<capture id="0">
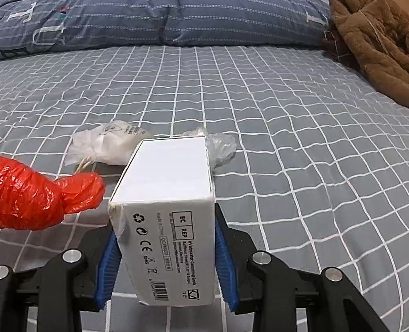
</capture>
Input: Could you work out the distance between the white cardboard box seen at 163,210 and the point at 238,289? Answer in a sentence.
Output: A straight line from the white cardboard box seen at 163,210 to the point at 238,289 would be 4.0 cm long.
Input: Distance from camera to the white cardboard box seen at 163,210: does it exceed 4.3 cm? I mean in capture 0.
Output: yes
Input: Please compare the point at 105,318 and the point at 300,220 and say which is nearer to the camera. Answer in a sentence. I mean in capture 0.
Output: Of the two, the point at 105,318 and the point at 300,220, the one nearest the camera is the point at 105,318.
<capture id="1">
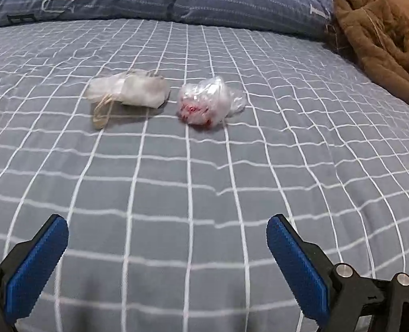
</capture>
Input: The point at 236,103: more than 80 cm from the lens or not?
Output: no
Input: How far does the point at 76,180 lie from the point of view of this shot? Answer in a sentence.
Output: The scene depth at the point at 76,180 is 20.0 cm.
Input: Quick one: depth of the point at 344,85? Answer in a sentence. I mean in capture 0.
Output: The distance between the lens and the point at 344,85 is 55.5 cm.
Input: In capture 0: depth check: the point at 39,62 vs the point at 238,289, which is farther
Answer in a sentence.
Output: Looking at the point at 39,62 and the point at 238,289, the one further back is the point at 39,62.
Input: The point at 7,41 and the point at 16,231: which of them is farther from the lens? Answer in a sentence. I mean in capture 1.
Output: Ranking the point at 7,41 and the point at 16,231 by depth, the farther comes out as the point at 7,41.
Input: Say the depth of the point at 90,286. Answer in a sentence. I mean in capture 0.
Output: The camera is separated from the point at 90,286 by 6.2 cm.
